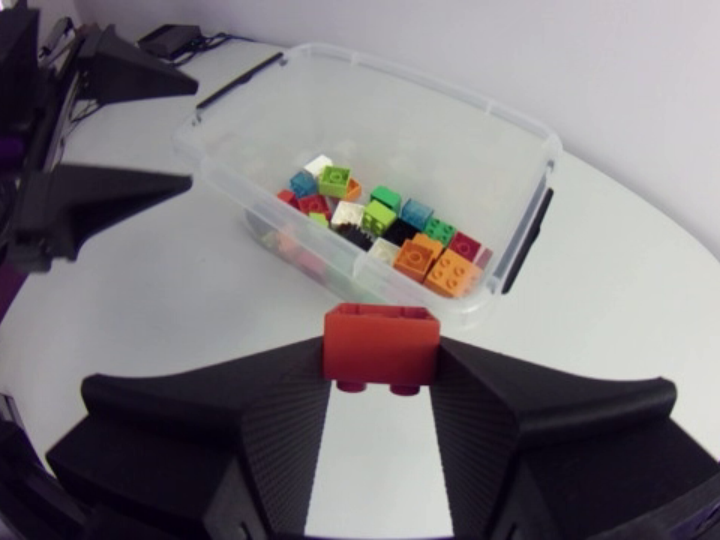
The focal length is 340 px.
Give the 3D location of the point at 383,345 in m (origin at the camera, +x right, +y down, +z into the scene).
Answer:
(0.007, 0.022, 0.097)

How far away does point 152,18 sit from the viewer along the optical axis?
0.847 meters

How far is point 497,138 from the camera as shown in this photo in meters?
0.257

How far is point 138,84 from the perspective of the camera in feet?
0.523

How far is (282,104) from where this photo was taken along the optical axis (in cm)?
32.4

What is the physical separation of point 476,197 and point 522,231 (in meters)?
0.133

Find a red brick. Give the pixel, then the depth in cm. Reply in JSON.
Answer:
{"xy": [380, 344], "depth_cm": 9.7}

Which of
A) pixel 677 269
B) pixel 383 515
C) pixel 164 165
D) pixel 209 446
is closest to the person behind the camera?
pixel 209 446

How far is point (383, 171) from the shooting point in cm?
38.1

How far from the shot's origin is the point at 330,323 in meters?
0.099

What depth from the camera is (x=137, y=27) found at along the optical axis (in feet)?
3.132

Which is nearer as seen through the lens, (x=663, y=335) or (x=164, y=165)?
(x=663, y=335)

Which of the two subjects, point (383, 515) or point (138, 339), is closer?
point (383, 515)

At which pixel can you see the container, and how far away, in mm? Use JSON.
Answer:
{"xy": [413, 81], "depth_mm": 269}

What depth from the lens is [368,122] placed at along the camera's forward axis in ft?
1.107

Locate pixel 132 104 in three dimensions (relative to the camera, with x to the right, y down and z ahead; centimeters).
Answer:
(-54.3, -37.6, 60.0)

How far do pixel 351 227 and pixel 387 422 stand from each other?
0.646ft

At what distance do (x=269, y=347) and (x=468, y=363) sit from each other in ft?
0.980

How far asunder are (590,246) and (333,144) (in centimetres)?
35.6
